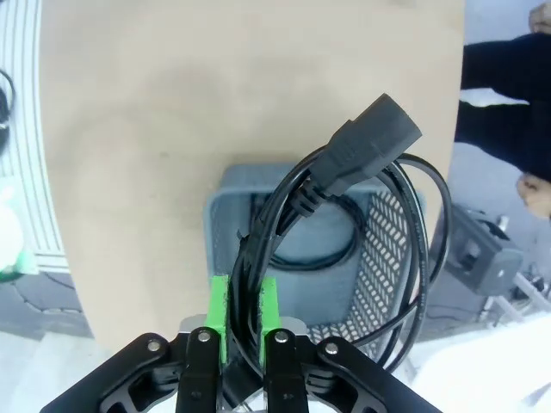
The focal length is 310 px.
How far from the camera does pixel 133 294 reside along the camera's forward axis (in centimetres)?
46.0

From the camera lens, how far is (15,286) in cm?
142.5

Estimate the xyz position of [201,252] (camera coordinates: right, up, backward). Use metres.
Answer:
(-0.107, -0.055, -0.441)

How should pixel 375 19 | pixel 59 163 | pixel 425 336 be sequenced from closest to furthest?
pixel 375 19
pixel 59 163
pixel 425 336

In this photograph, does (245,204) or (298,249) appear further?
(298,249)

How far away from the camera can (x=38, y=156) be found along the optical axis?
48.8 cm

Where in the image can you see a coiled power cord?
(366, 146)

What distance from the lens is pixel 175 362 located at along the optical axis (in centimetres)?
9.2

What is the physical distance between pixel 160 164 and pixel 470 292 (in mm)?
2004

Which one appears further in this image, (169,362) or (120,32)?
(120,32)

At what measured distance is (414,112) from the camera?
0.385m

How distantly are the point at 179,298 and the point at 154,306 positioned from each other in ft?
0.163

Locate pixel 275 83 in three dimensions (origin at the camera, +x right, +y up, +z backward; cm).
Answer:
(0.1, 15.8, -35.7)

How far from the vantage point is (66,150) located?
360mm

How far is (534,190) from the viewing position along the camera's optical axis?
0.511 meters

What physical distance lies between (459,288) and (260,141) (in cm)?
181.3

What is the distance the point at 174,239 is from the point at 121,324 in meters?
0.211

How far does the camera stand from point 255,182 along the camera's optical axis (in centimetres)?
29.4
